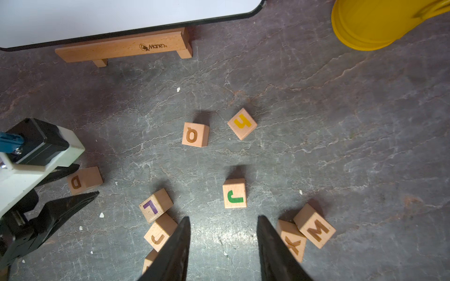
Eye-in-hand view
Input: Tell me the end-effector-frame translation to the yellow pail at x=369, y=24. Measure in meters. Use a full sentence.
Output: The TCP reaches the yellow pail at x=369, y=24 after a tool-frame translation of 0.164m right, 0.115m up and 0.150m forward.
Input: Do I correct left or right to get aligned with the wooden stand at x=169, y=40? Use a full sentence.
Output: The wooden stand at x=169, y=40 lies to the gripper's left.
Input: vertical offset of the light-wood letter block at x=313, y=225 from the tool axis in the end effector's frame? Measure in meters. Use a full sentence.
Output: The up/down offset of the light-wood letter block at x=313, y=225 from the tool axis, in gripper coordinates, is 0.087m down.
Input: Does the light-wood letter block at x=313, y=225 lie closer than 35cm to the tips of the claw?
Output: Yes
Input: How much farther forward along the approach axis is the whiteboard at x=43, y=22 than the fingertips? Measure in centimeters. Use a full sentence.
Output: Depth-wise, along the approach, the whiteboard at x=43, y=22 lies in front of the fingers by 18.6cm.
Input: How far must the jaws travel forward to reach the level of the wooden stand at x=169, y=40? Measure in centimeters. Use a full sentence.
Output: Looking down the gripper's axis, the fingertips are behind the wooden stand at x=169, y=40 by 16.5cm.
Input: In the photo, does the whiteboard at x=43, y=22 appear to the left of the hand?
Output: Yes
